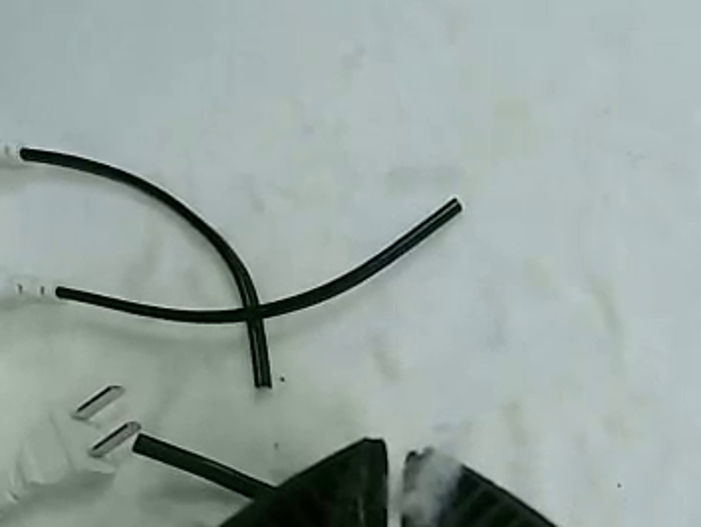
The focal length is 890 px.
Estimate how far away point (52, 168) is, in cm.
28.3
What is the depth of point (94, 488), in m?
0.253
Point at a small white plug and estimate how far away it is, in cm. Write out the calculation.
Location: (84, 440)
Edges: (42, 422), (72, 487)
Size in pixels = √((72 - 42)² + (487 - 422)²) = 72 px
True size ≈ 2.0 cm
Depth = focal length · true size / size in pixels = 890 · 2.0 / 72 = 24.7 cm
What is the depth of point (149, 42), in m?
0.283
